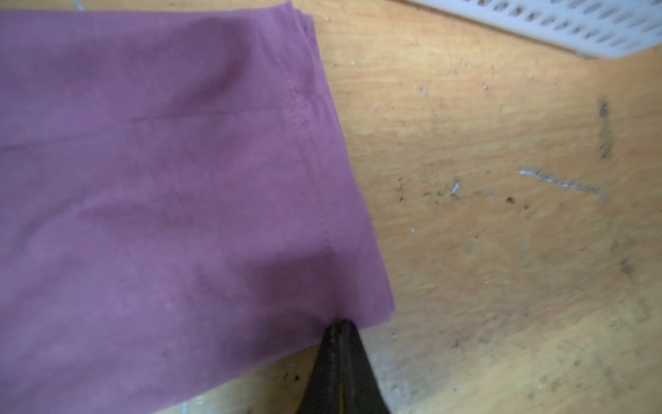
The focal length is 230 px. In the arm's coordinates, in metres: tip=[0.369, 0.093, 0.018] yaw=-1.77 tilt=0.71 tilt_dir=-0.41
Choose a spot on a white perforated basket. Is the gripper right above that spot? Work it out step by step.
White perforated basket: at (596, 22)
Where the gripper would land: (330, 332)
Gap right in the image ≈ 0.146 m
Gap up in the image ≈ 0.155 m
Image right, in the arm's axes = (cos(yaw), sin(yaw)) = (cos(-1.77), sin(-1.77)) = (-0.198, -0.980)
Image up, in the arm's axes = (-sin(yaw), cos(yaw)) = (0.980, -0.198)
Move = gap right × image right + gap up × image up = 0.146 × (-0.198, -0.980) + 0.155 × (0.980, -0.198) = (0.123, -0.174) m
New position = tip + move = (0.369, 0.093) + (0.123, -0.174) = (0.492, -0.081) m
Distance to move = √(0.123² + (-0.174)²) = 0.213 m
Lined up (within 0.02 m)? 0.213 ≥ 0.02, so no
